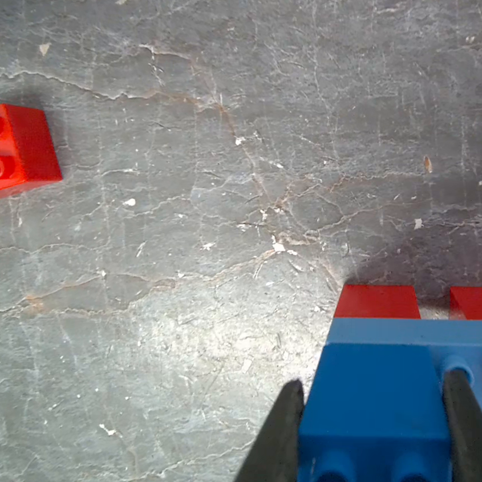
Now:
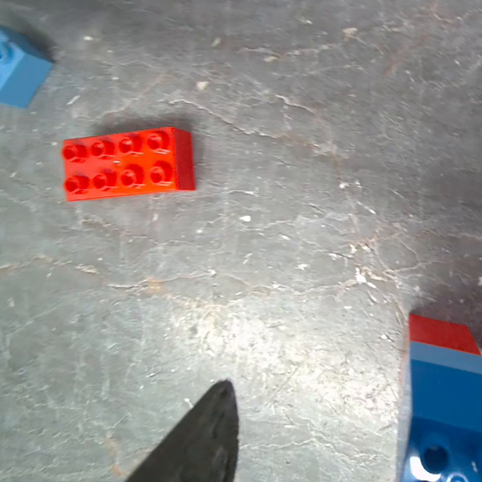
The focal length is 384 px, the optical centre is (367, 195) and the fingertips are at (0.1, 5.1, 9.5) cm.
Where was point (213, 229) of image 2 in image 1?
[93, 223]
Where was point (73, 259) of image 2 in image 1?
out of view
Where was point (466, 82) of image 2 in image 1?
out of view
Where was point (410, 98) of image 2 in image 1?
[301, 21]
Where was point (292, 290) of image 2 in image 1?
[201, 276]
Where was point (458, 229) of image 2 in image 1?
[383, 167]
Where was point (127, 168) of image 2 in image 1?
out of view
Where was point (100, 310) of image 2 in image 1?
out of view
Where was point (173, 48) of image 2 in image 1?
out of view
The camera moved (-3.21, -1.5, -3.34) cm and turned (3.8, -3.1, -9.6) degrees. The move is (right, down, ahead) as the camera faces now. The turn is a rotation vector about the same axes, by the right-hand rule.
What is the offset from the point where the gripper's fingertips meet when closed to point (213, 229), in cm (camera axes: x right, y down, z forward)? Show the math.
Match in image 1: (93, 223)
Lens distortion: small
Corrected for the turn = (93, 223) rotated by (-3.8, 3.1, 9.6) degrees = (120, 204)
Disparity in x = 120 − 213 = -93 px
Pixels from centre = 120 − 367 = -247 px
Depth = (focal length × move right − pixels from centre × move ahead) / disparity = (384 × (-3.21) − (-247) × (-3.34)) / (-93) = (-1232.64 − 824.98) / (-93) = -2057.62 / (-93) = 22.1 cm
Right of the camera = (x − centre x) × depth / focal length = (213 − 367) × 22.1 / 384 = -8.9 cm
Down from the camera = (y − centre y) × depth / focal length = (229 − 195) × 22.1 / 384 = 2.0 cm
From the fingertips = (right, down, depth) − fingertips = (-8.9, 2.0, 22.1) − (0.1, 5.1, 9.5) = (-9.0, -3.1, 12.6) cm
Is that point where the fingertips would close? no
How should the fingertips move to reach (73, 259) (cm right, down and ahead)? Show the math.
Match in image 1: out of view, so can't triangulate
Depth ≈ 22.9 cm
Right of the camera ≈ -17.6 cm
Down from the camera ≈ 3.6 cm
From the fingertips = (right, down, depth) − fingertips = (-17.6, 3.6, 22.9) − (0.1, 5.1, 9.5) = (-17.7, -1.5, 13.4) cm
Is that point where the fingertips would close? no
